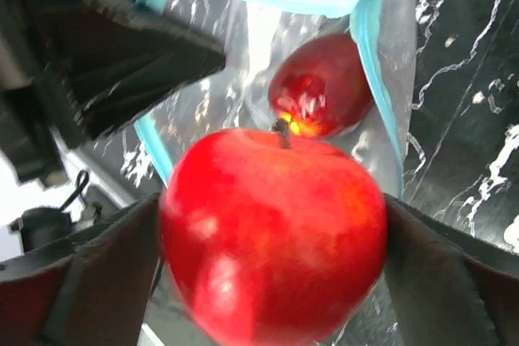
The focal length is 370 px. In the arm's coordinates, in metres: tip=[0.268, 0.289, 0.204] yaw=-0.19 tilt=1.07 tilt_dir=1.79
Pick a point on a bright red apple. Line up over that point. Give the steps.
Bright red apple: at (273, 229)
Where the gripper would land: (267, 202)
Error right in the picture ≈ 0.029 m
Error up in the picture ≈ -0.006 m
Picture right, in the arm's axes = (cos(yaw), sin(yaw)) = (cos(-0.19), sin(-0.19)) = (0.982, -0.189)
Picture up, in the arm's axes = (-sin(yaw), cos(yaw)) = (0.189, 0.982)
Move = error right · picture right + error up · picture up = 0.029 · (0.982, -0.189) + (-0.006) · (0.189, 0.982) = (0.027, -0.011) m
New position = tip + move = (0.268, 0.289) + (0.027, -0.011) = (0.295, 0.278) m
Length of the move = √(0.027² + (-0.011)²) = 0.029 m
Lined up already (within 0.02 m)? 0.029 ≥ 0.02, so no
